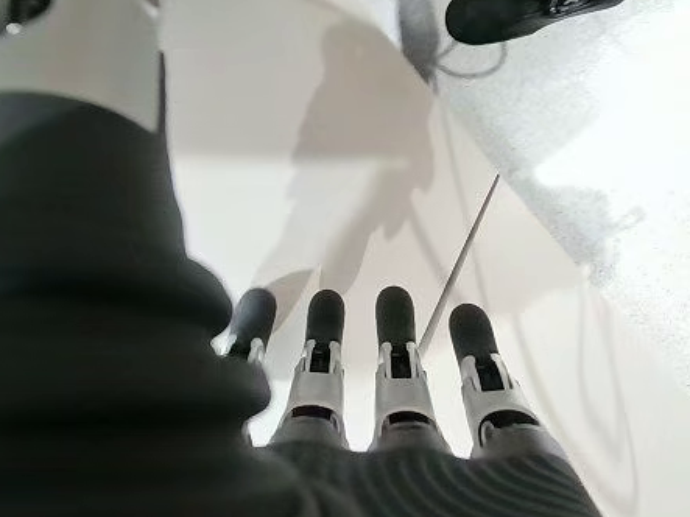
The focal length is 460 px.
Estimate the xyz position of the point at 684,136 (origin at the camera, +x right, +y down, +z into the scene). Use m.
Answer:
(0.381, -0.138, 0.517)

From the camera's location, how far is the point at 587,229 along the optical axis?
0.59m

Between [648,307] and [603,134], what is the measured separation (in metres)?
0.23

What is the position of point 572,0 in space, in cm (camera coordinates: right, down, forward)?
(24.4, -27.7, 48.8)

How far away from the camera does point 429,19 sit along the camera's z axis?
593 millimetres

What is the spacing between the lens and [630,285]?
589 millimetres

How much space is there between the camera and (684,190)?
1.752 ft

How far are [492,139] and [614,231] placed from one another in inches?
7.41

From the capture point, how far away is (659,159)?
0.53 meters

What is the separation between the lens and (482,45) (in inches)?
22.73

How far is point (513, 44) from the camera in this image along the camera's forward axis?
0.56 metres

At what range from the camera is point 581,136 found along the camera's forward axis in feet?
1.84

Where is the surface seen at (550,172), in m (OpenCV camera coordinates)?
(0.261, -0.111, 0.588)

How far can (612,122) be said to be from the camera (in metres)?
0.54
